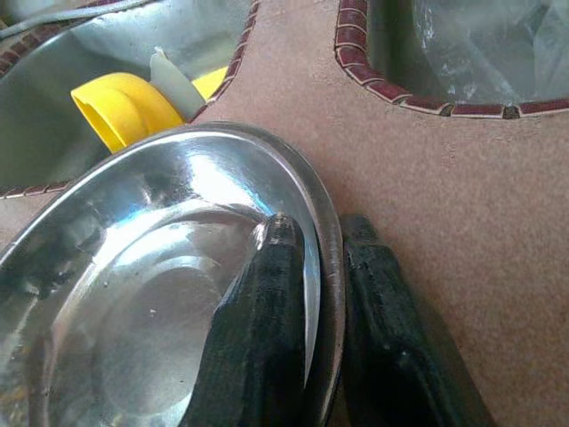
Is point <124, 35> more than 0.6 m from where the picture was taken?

no

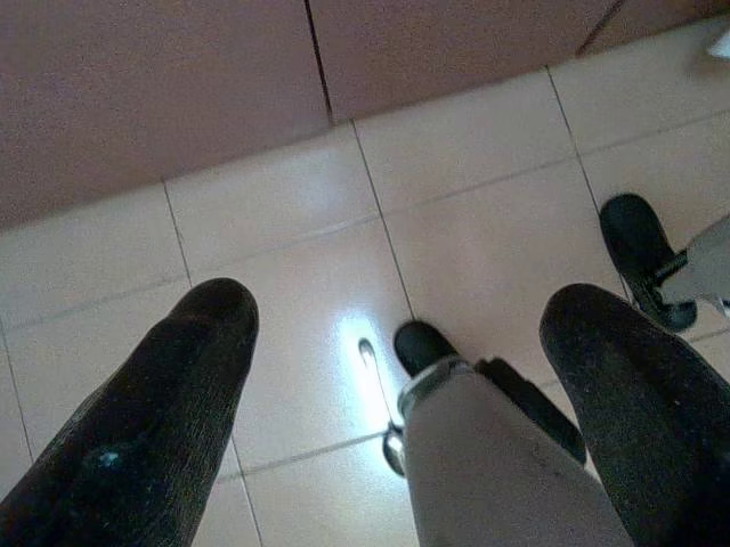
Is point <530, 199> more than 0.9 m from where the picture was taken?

no

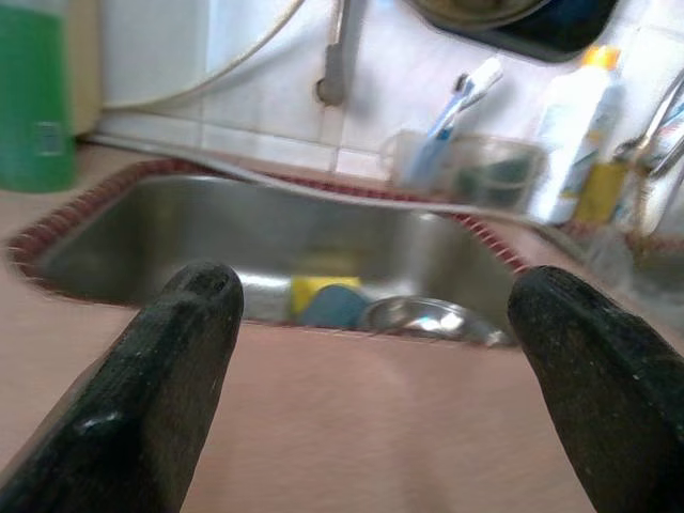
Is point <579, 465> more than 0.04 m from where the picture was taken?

yes

